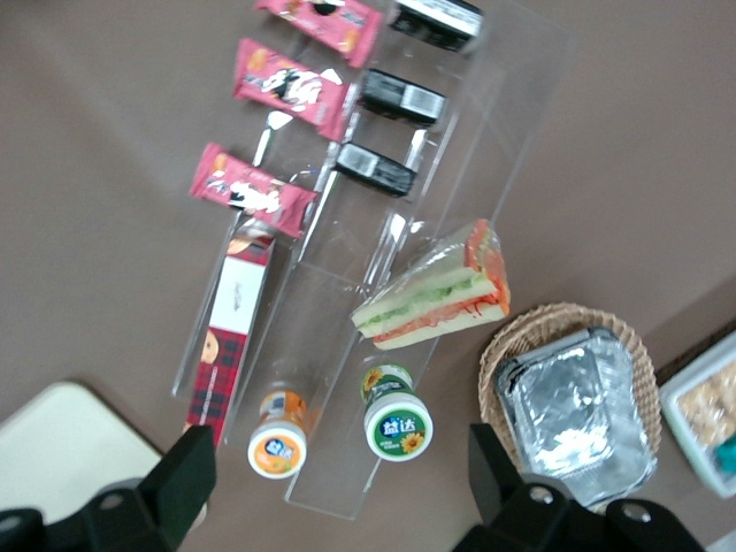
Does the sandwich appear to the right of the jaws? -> yep
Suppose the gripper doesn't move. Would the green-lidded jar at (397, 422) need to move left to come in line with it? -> yep
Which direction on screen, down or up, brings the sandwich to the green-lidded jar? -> down
